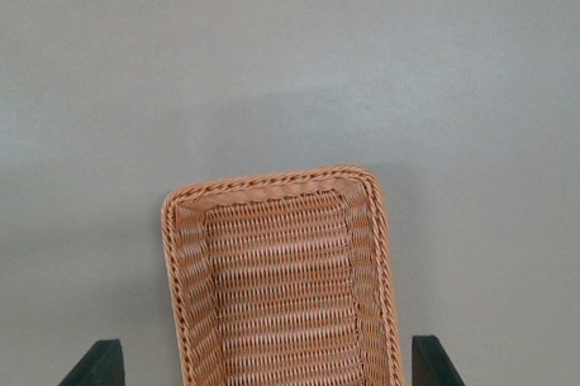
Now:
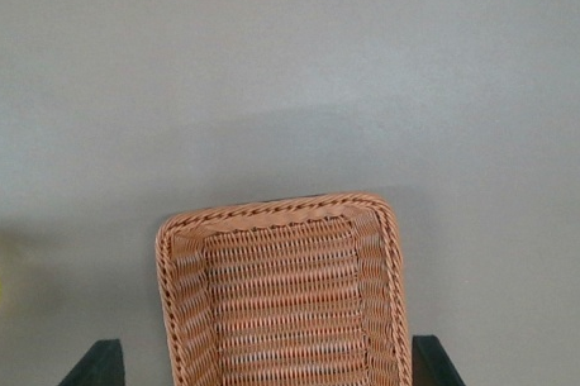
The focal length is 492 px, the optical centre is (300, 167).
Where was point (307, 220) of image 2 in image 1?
[300, 194]
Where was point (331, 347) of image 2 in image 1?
[323, 313]
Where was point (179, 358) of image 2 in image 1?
[182, 320]
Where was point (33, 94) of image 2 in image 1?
[48, 79]
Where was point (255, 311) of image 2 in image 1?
[252, 280]
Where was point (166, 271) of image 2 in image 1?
[171, 239]
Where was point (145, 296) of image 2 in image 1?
[150, 267]
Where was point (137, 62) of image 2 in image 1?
[144, 49]
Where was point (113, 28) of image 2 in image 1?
[122, 18]
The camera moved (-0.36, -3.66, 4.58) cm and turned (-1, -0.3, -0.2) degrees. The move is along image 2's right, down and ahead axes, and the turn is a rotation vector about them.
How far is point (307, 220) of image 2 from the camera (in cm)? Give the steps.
In image 1: (300, 194)
Lens distortion: small
With the camera's turn undone = (300, 194) rotated by (1, 0.3, 0.2) degrees = (302, 185)
Shift in y = 185 - 220 = -35 px
Pixels from centre = 185 - 167 = 18 px
Depth = (focal length · move down - pixels from centre · move ahead) / shift = (492 · (-3.66) - 18 · 4.58) / (-35) = (-1800.72 - 82.44) / (-35) = -1883.16 / (-35) = 53.8 cm
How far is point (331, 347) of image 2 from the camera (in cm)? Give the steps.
In image 1: (323, 313)
Lens distortion: small
With the camera's turn undone = (323, 313) rotated by (1, 0.3, 0.2) degrees = (325, 304)
Shift in y = 304 - 347 = -43 px
Pixels from centre = 304 - 167 = 137 px
Depth = (focal length · move down - pixels from centre · move ahead) / shift = (492 · (-3.66) - 137 · 4.58) / (-43) = (-1800.72 - 627.46) / (-43) = -2428.18 / (-43) = 56.5 cm
